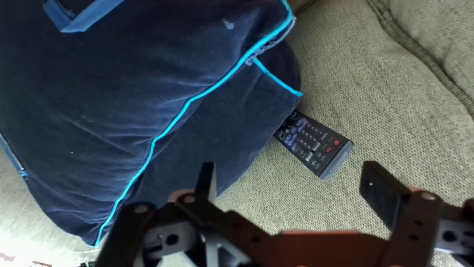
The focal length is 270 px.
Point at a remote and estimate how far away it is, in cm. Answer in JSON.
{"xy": [318, 145], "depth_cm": 30.0}
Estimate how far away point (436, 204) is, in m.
0.111
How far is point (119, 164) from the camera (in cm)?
30.2
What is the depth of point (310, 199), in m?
0.368
